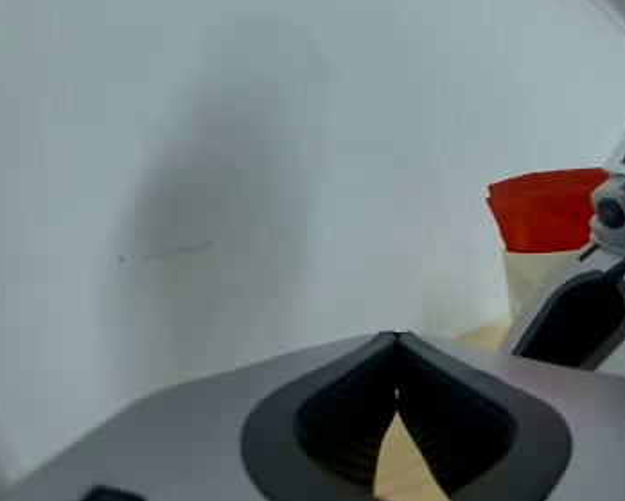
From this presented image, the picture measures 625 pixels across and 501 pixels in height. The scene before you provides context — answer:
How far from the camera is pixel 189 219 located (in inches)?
14.79

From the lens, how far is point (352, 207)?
41.8 cm

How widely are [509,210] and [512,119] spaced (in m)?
0.445

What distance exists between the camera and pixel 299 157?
1.303ft

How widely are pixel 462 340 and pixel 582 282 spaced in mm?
405

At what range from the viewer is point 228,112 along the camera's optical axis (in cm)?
37.4

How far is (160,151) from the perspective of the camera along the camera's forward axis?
36.2cm

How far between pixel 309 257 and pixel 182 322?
19.9cm

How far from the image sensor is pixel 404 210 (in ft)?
1.431

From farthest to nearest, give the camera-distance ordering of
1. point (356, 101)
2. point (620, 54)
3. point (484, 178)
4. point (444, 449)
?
point (620, 54) → point (484, 178) → point (356, 101) → point (444, 449)

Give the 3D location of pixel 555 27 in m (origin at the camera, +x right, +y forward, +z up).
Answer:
(0.879, 0.532, 0.840)

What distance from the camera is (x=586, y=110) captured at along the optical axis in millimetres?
574

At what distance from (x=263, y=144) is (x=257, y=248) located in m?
0.149

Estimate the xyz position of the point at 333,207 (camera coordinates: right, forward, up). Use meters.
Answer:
(0.030, 0.412, 0.065)

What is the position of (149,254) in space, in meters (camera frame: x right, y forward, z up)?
(-0.221, 0.369, -0.010)

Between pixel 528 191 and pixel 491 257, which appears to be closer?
pixel 528 191

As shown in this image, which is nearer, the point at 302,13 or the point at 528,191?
the point at 528,191

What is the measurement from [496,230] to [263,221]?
46.1 cm

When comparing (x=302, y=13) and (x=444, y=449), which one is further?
(x=302, y=13)

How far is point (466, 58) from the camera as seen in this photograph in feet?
1.481

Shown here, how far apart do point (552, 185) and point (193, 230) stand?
444mm

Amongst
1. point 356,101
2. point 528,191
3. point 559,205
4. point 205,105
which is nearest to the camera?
point 559,205

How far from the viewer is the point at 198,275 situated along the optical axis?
38.3cm
